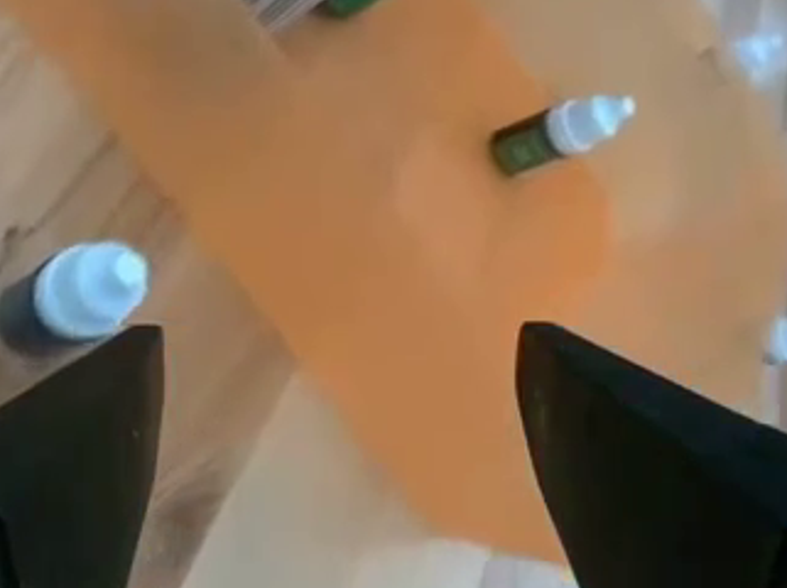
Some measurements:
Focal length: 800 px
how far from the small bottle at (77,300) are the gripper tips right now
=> about 0.064 meters
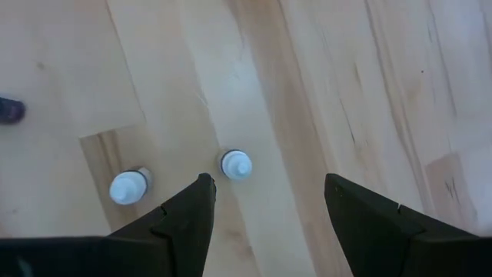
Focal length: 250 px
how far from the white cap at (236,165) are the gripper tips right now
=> about 0.045 meters
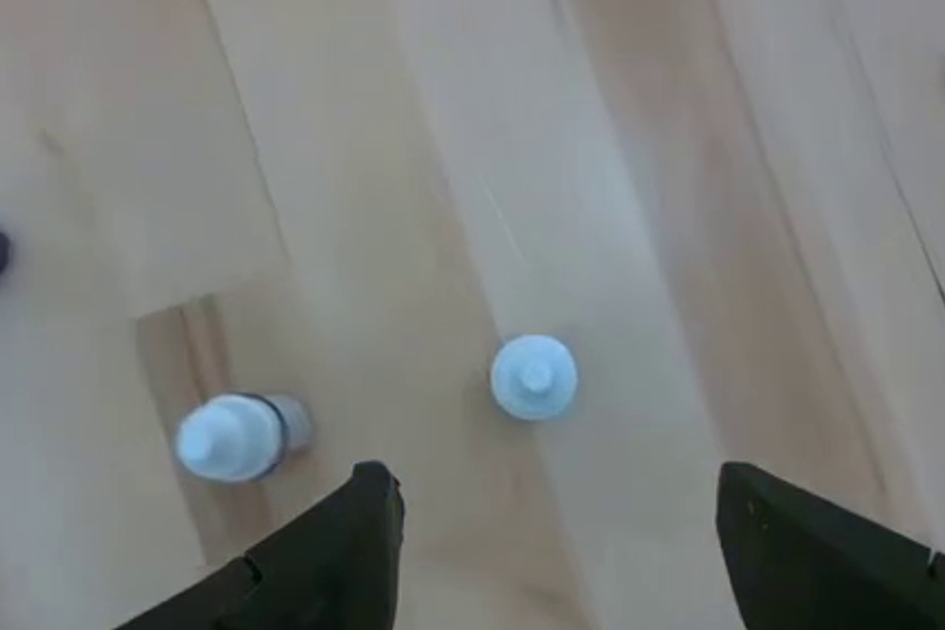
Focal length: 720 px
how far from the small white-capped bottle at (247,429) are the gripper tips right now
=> about 0.069 meters
